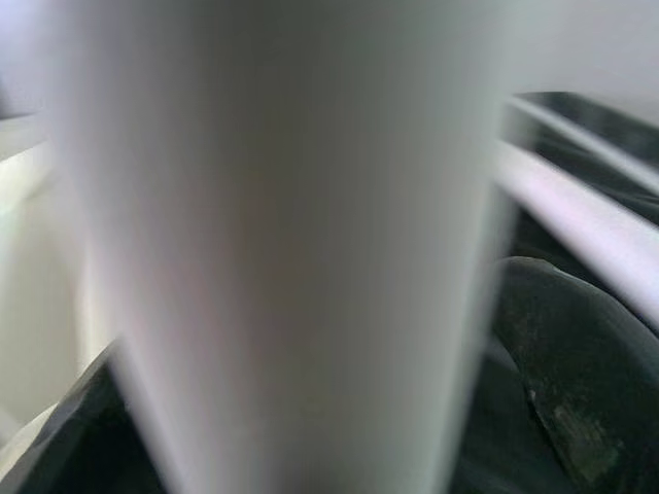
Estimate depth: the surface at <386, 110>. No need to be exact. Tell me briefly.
Looks like 3 inches.
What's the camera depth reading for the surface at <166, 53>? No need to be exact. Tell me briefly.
Roughly 3 inches.
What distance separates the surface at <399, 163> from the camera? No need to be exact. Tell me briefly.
About 4 inches from the camera.
